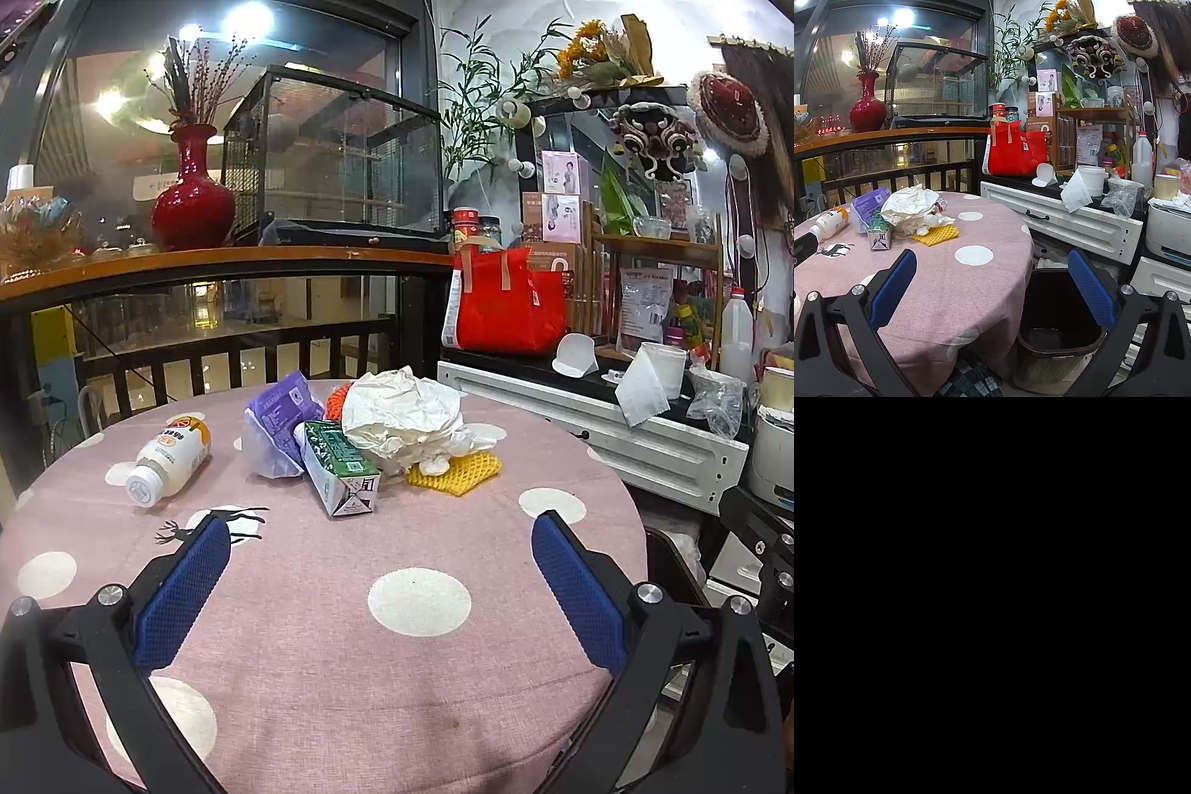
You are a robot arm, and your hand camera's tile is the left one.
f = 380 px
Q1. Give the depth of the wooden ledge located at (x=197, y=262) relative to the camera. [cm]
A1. 56.3 cm

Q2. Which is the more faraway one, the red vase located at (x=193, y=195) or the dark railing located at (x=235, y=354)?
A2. the dark railing

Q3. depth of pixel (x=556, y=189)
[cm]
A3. 92.0 cm

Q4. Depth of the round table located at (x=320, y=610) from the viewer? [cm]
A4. 21.9 cm

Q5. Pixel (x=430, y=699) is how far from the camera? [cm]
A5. 15.4 cm

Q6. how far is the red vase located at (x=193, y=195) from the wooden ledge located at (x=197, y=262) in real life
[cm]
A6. 34.9 cm

